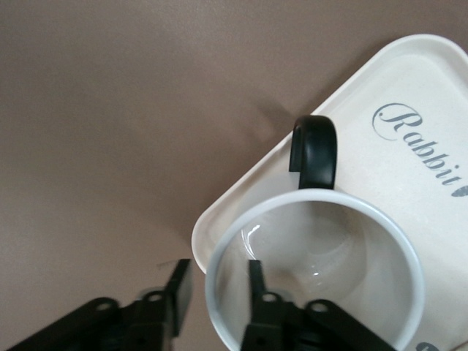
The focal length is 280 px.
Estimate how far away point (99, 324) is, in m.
0.10
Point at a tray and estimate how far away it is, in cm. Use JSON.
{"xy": [398, 113], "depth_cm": 18.6}
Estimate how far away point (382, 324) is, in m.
0.14
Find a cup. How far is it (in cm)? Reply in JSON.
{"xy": [324, 244], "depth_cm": 20.5}
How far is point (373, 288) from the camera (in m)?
0.16
